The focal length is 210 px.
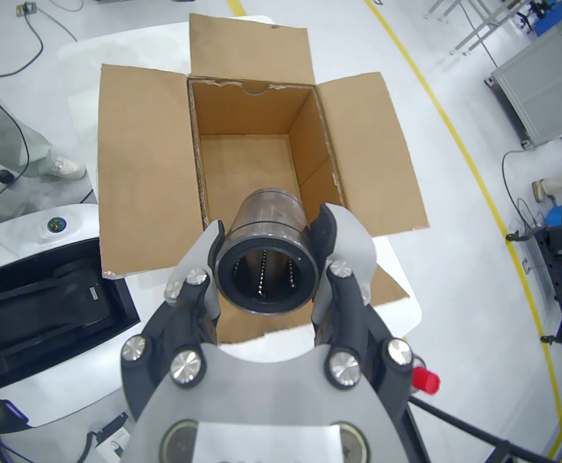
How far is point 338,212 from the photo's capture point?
4.27 inches

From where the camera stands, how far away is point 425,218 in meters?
0.32

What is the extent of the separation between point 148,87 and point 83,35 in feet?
5.00

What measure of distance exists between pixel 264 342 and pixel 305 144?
0.43 meters

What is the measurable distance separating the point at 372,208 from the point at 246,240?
0.30 metres

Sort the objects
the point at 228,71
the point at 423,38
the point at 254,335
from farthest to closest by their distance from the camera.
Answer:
the point at 423,38 > the point at 228,71 > the point at 254,335

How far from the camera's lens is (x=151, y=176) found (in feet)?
0.91

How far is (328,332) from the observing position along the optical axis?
7.4cm

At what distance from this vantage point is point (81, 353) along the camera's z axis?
54.1cm

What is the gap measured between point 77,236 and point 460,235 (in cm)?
224.0

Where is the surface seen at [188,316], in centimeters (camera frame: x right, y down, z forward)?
(-2.9, 3.2, 7.3)

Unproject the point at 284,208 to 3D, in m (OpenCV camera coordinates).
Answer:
(0.007, -0.010, 0.121)

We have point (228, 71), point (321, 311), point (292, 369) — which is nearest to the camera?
point (292, 369)

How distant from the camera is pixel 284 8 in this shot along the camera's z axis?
5.213 feet

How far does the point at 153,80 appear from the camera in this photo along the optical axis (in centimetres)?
30.1

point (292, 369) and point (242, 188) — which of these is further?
point (242, 188)

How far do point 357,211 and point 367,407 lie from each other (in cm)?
32.3

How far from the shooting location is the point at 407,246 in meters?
1.37

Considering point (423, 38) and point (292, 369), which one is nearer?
point (292, 369)

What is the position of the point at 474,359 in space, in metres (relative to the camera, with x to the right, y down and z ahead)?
(1.442, 0.940, 1.336)

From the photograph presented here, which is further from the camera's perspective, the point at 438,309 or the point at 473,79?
the point at 473,79

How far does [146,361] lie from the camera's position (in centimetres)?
6.5

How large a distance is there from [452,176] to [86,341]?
2.44 m
